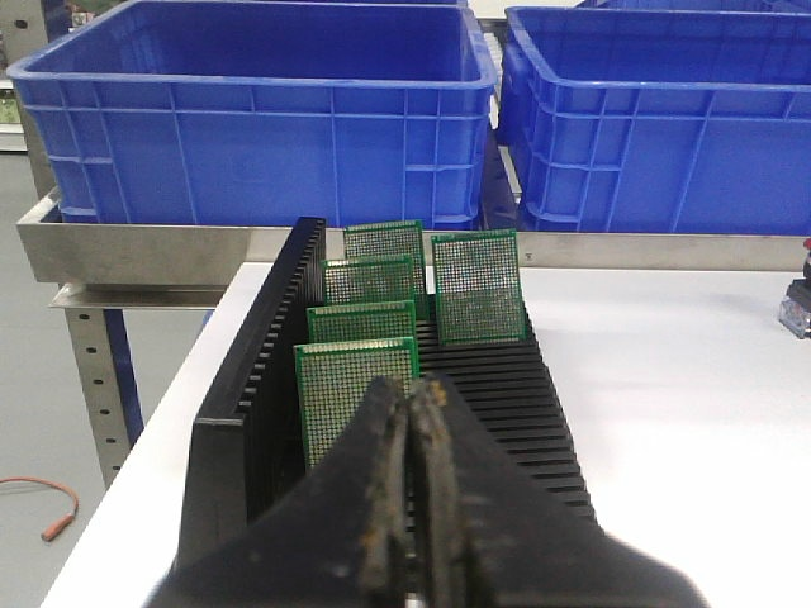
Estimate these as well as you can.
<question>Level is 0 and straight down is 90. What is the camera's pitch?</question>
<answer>30°</answer>
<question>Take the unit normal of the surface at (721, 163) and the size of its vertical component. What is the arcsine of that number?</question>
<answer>5°</answer>
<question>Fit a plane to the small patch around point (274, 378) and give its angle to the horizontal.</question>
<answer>84°</answer>
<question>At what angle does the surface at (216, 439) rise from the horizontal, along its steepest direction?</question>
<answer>82°</answer>
